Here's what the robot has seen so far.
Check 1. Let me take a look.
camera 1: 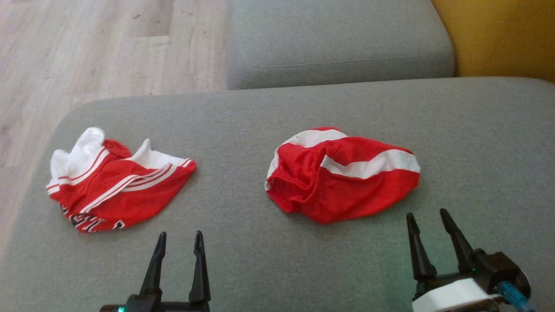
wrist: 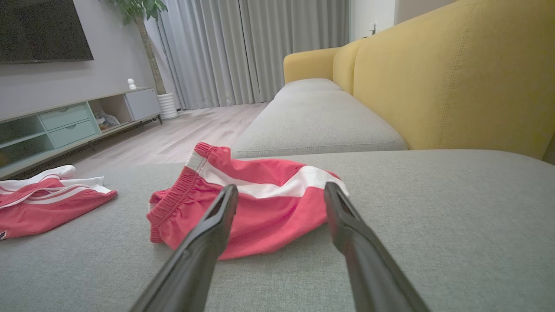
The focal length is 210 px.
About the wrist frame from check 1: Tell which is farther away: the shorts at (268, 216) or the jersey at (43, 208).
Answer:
jersey
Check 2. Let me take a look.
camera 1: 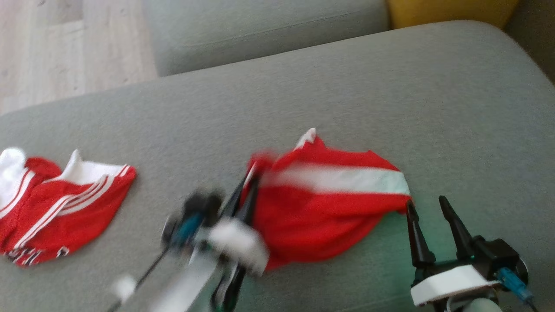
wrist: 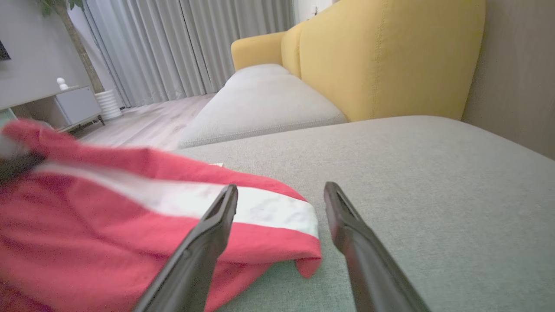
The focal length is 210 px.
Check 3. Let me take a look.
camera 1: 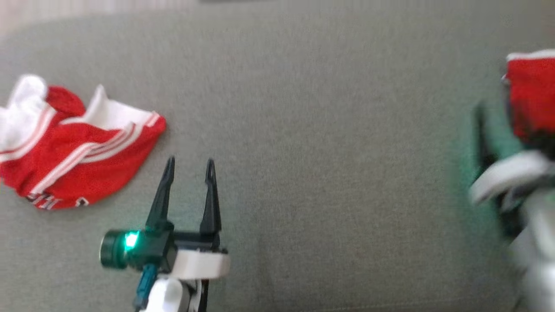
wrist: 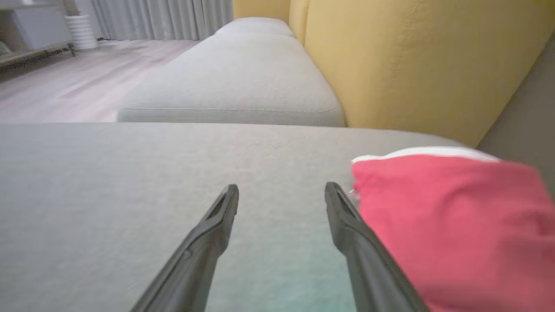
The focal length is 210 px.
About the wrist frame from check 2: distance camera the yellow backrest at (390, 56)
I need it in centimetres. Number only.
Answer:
52.9
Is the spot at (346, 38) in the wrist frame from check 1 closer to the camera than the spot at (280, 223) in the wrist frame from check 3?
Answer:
No.
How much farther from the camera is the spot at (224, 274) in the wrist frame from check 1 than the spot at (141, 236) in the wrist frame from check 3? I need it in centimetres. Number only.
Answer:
5.1
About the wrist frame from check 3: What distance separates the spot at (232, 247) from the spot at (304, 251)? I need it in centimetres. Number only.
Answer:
5.6
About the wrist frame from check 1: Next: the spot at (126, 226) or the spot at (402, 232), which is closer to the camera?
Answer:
spot at (402, 232)
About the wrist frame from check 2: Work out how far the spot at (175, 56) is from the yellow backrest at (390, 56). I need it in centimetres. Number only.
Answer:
365.9
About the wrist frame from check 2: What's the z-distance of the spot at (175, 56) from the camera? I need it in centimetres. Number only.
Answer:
328.1
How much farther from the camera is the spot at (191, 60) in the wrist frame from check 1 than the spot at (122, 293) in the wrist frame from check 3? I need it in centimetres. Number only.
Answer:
342.6
